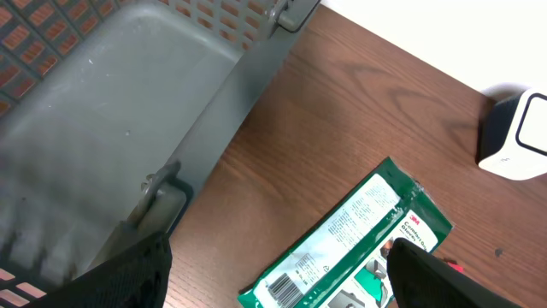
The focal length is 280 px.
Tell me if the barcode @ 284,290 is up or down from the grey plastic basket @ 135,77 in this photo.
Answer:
Down
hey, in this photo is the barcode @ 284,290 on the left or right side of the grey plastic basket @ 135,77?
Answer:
Right
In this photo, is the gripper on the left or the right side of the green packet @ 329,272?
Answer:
Left
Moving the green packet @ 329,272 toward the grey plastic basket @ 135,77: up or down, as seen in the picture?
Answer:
Up
